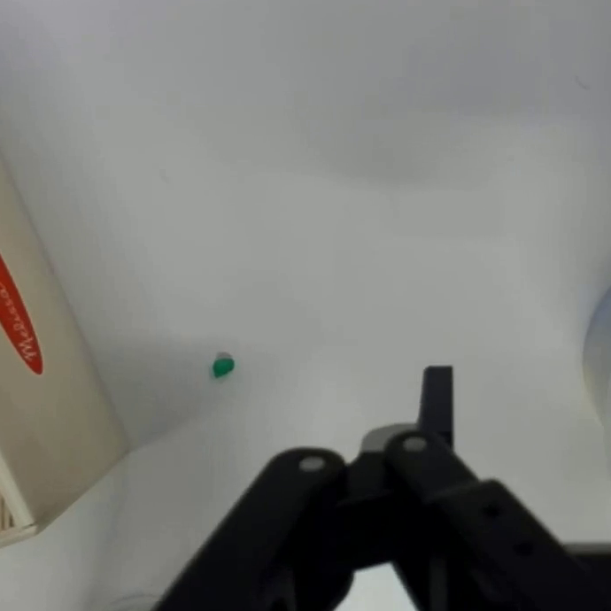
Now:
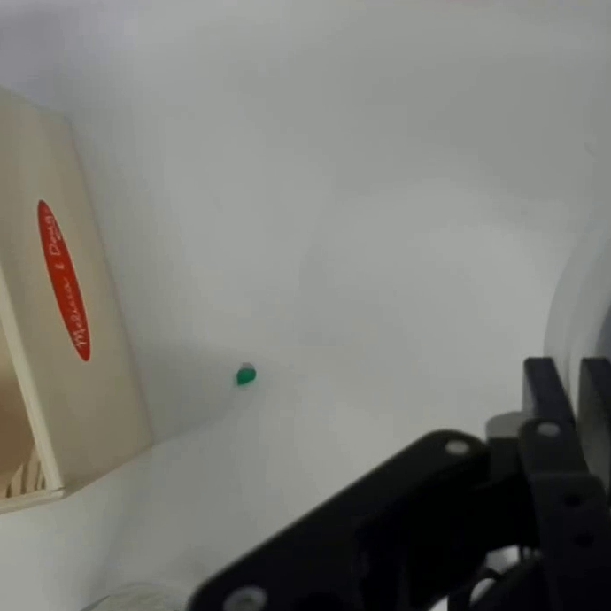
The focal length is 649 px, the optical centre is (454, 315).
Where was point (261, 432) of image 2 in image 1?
[247, 425]
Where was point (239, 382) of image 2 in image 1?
[216, 374]
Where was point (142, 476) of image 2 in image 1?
[121, 486]
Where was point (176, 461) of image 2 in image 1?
[157, 466]
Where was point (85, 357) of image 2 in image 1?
[37, 369]
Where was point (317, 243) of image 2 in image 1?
[286, 214]
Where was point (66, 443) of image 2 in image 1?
[31, 472]
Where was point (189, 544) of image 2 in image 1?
[182, 550]
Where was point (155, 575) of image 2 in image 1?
[150, 585]
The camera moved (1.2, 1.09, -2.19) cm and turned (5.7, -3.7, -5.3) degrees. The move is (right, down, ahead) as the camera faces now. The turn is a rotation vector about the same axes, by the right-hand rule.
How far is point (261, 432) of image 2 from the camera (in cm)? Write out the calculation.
Same point in image 1: (247, 425)
Lens distortion: small
With the camera's turn undone = (247, 425) rotated by (-5.7, 3.7, 5.3) degrees = (276, 472)
Shift in y = 472 - 432 = 40 px
Pixels from centre = 472 - 315 = 157 px
Depth = (focal length * move down - pixels from centre * move ahead) / shift = (649 * 1.09 - 157 * (-2.19)) / 40 = (707.41 - (-343.83)) / 40 = 1051.24 / 40 = 26.3 cm
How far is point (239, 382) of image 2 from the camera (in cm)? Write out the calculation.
Same point in image 1: (216, 374)
Lens distortion: small
With the camera's turn undone = (216, 374) rotated by (-5.7, 3.7, 5.3) degrees = (253, 418)
Shift in y = 418 - 382 = 36 px
Pixels from centre = 418 - 315 = 103 px
Depth = (focal length * move down - pixels from centre * move ahead) / shift = (649 * 1.09 - 103 * (-2.19)) / 36 = (707.41 - (-225.57)) / 36 = 932.98 / 36 = 25.9 cm
